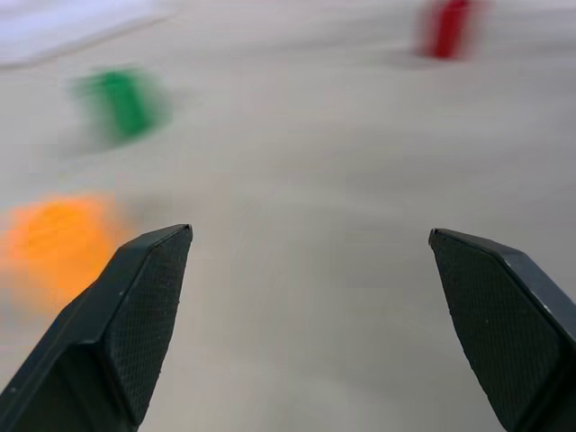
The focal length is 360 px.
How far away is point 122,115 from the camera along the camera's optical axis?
0.27 metres

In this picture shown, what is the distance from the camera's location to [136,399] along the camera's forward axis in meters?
0.07

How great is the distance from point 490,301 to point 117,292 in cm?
7.4

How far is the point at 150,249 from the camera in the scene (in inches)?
2.92

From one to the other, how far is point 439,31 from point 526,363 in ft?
1.05

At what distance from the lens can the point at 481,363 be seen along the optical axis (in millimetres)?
76

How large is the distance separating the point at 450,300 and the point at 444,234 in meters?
0.02

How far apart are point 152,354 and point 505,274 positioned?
0.239 ft

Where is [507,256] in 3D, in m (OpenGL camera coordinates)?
(0.046, -0.008, -0.073)

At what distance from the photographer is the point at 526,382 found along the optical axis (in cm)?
6.3

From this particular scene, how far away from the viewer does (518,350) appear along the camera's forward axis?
0.07 meters

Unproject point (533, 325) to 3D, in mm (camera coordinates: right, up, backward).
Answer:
(44, -19, -63)

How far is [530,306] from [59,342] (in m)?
0.08

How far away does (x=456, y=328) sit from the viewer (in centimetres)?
8.6

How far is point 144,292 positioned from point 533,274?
7.6cm

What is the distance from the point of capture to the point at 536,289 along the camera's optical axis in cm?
6.5

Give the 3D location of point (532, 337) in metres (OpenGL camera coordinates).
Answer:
(0.044, -0.022, -0.063)

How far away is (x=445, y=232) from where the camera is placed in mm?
96
